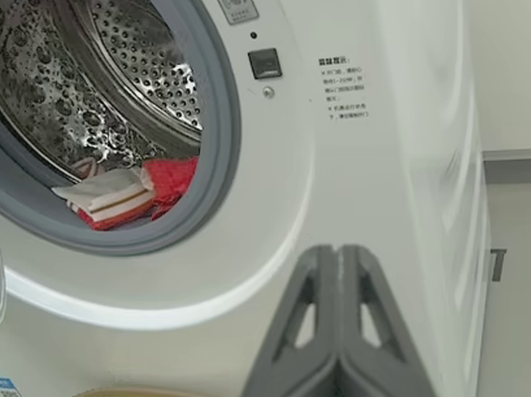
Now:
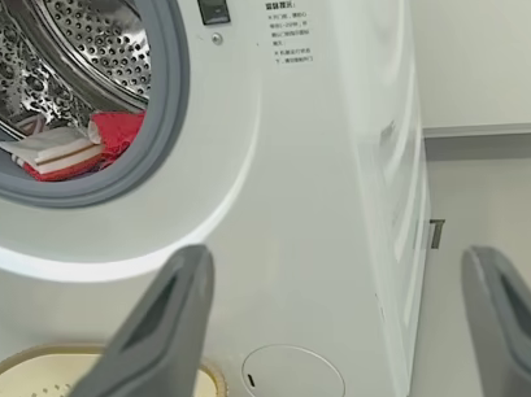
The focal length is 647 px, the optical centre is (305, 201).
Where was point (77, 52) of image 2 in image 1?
[133, 85]
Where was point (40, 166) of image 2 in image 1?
[95, 214]
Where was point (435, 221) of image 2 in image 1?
[496, 250]
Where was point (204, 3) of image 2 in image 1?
[255, 56]
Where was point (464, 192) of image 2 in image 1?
[527, 219]
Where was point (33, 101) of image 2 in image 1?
[89, 137]
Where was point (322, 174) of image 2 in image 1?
[379, 228]
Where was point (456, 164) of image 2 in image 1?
[518, 187]
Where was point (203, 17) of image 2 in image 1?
[254, 71]
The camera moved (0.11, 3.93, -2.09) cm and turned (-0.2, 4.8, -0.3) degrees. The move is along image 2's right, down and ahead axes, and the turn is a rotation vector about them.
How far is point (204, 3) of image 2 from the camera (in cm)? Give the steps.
Match in image 1: (255, 56)
Lens distortion: small
Without the rotation = (255, 56) rotated by (0.2, -4.8, 0.3) degrees = (201, 52)
Disparity in y = 52 - 3 = 49 px
Pixels from centre = 52 - 201 = -149 px
Depth = (focal length * move down - pixels from centre * move ahead) / disparity = (647 * 3.93 - (-149) * (-2.09)) / 49 = (2542.71 - 311.41) / 49 = 2231.3 / 49 = 45.5 cm
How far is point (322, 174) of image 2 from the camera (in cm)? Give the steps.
Match in image 1: (379, 228)
Lens distortion: small
Without the rotation = (379, 228) rotated by (0.2, -4.8, 0.3) degrees = (324, 226)
Disparity in y = 226 - 174 = 52 px
Pixels from centre = 226 - 201 = 25 px
Depth = (focal length * move down - pixels from centre * move ahead) / disparity = (647 * 3.93 - 25 * (-2.09)) / 52 = (2542.71 - (-52.25)) / 52 = 2594.96 / 52 = 49.9 cm
